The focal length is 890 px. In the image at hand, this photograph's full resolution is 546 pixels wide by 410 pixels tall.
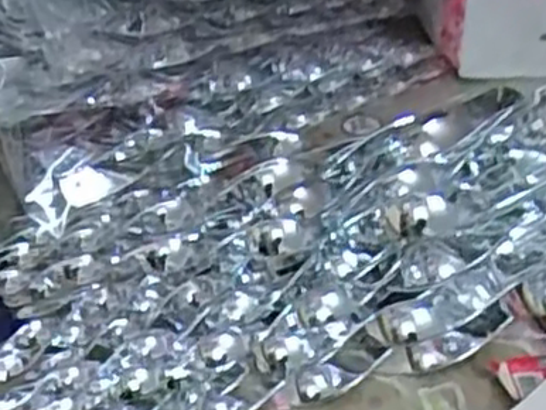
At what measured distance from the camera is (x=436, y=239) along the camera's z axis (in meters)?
0.401

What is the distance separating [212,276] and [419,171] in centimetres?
11.0

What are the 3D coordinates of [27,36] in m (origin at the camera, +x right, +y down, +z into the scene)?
(-0.145, -0.100, 0.517)

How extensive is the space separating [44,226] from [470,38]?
0.328 meters

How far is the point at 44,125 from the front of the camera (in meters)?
0.540

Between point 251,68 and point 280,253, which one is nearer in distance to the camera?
point 280,253

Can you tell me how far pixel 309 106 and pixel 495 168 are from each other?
20.0 centimetres

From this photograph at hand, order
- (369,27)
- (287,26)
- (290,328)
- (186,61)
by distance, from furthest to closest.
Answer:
1. (369,27)
2. (287,26)
3. (186,61)
4. (290,328)

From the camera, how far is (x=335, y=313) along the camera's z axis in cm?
39.9

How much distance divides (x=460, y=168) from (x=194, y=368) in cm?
15.6

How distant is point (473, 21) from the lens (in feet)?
2.045

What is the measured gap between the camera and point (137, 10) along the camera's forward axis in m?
0.515

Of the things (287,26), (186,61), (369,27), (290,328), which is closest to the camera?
(290,328)

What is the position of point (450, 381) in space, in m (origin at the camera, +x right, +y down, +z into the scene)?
(0.081, 0.080, 0.412)

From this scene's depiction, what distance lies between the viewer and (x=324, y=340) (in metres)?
0.399

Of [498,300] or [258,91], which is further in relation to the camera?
[258,91]

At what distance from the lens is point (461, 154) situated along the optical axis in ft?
1.412

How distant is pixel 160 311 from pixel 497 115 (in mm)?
188

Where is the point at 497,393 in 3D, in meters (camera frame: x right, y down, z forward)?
(0.101, 0.085, 0.410)

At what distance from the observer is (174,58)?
54.2cm

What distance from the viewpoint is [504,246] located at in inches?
16.32

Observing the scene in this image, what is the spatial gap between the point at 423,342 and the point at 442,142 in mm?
101
